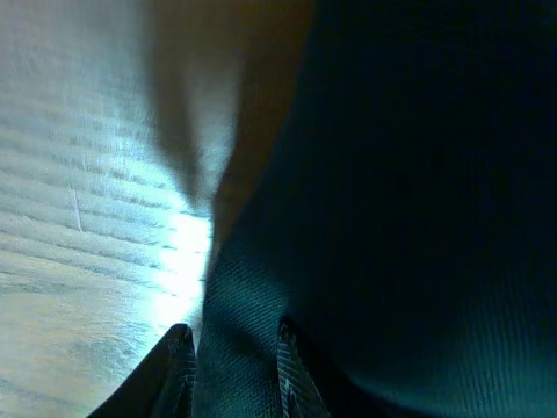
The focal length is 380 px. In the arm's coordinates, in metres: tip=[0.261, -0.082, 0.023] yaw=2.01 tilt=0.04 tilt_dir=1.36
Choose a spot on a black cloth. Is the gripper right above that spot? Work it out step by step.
Black cloth: pixel (417, 237)
Where the gripper would land: (231, 269)
Error right in the picture ≈ 0.057 m
Error up in the picture ≈ 0.014 m
Picture right, in the arm's axes = (cos(yaw), sin(yaw)) = (cos(2.01), sin(2.01)) = (-0.425, 0.905)
Picture up, in the arm's axes = (-sin(yaw), cos(yaw)) = (-0.905, -0.425)
Move = error right * picture right + error up * picture up = 0.057 * (-0.425, 0.905) + 0.014 * (-0.905, -0.425) = (-0.037, 0.046) m
Goal = tip + move = (0.261, -0.082) + (-0.037, 0.046) = (0.224, -0.036) m
Length of the move = sqrt((-0.037)^2 + 0.046^2) = 0.059 m
Lined up (within 0.02 m)? 0.059 >= 0.02, so no
